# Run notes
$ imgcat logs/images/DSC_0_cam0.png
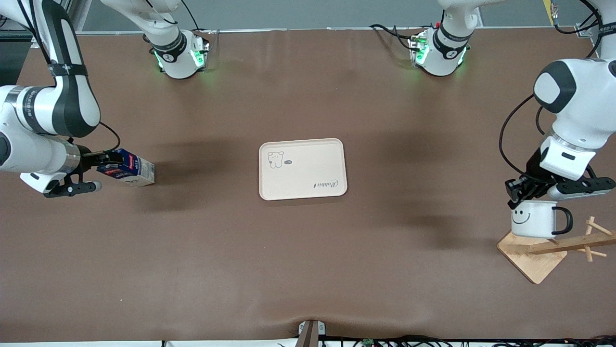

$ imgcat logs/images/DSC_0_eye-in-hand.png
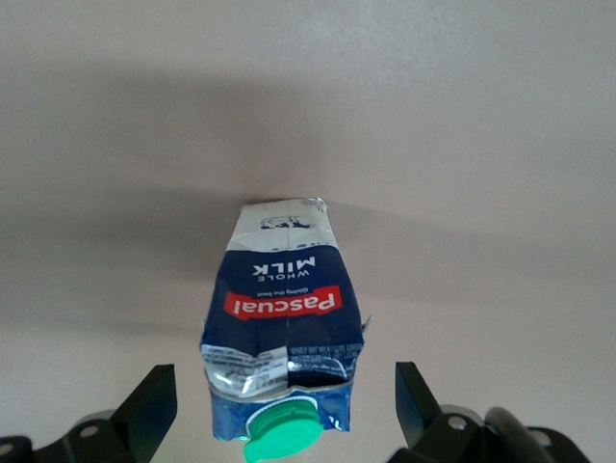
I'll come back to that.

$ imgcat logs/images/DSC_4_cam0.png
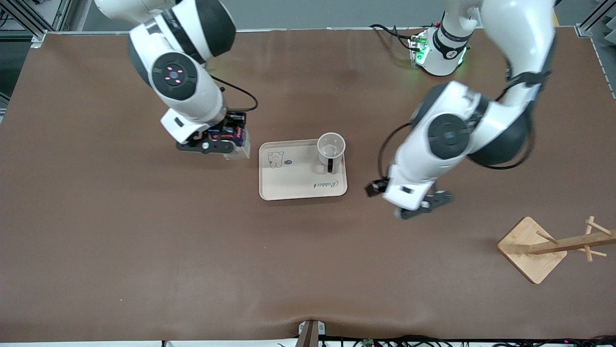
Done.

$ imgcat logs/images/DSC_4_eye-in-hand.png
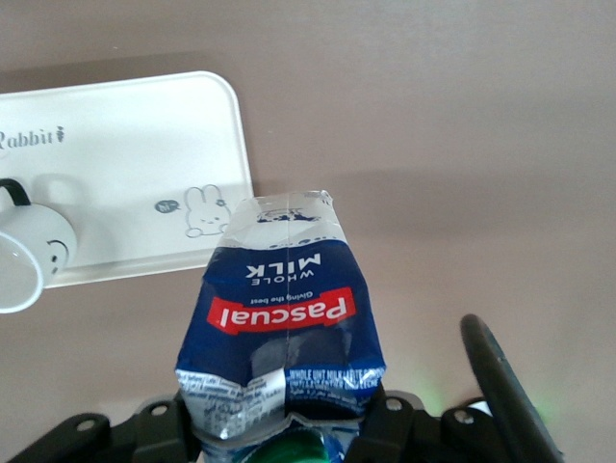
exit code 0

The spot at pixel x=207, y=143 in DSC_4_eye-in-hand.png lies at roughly 41 centimetres from the camera.
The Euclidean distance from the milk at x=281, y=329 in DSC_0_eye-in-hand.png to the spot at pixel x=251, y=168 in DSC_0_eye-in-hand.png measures 19 centimetres.
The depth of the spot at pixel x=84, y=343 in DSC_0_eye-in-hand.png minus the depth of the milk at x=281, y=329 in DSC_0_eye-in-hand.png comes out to 23 centimetres.
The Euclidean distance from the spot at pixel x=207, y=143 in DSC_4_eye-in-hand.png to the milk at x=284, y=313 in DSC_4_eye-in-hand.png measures 32 centimetres.
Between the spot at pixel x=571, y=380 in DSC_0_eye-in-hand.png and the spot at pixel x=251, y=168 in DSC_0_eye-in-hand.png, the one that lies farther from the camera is the spot at pixel x=571, y=380 in DSC_0_eye-in-hand.png.
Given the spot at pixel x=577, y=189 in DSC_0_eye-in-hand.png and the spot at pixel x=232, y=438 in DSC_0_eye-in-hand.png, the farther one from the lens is the spot at pixel x=577, y=189 in DSC_0_eye-in-hand.png.
